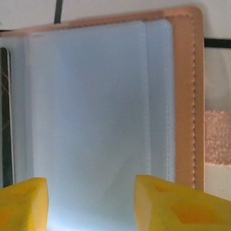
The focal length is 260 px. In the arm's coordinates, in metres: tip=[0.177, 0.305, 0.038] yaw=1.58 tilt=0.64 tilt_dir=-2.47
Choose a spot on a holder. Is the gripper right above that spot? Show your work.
Holder: pixel (186, 99)
Going straight down, the gripper lands at: (109, 175)
Offset right in the picture ≈ 0.031 m
Offset up in the picture ≈ 0.033 m
Picture right, in the arm's axes = (cos(yaw), sin(yaw)) = (cos(1.58), sin(1.58)) = (-0.009, 1.000)
Picture up, in the arm's axes = (-sin(yaw), cos(yaw)) = (-1.000, -0.009)
Move = offset right × picture right + offset up × picture up = 0.031 × (-0.009, 1.000) + 0.033 × (-1.000, -0.009) = (-0.033, 0.031) m
New position = tip + move = (0.177, 0.305) + (-0.033, 0.031) = (0.144, 0.336) m
Distance to move = √((-0.033)² + 0.031²) = 0.045 m
Lined up (within 0.02 m)? 0.045 ≥ 0.02, so no
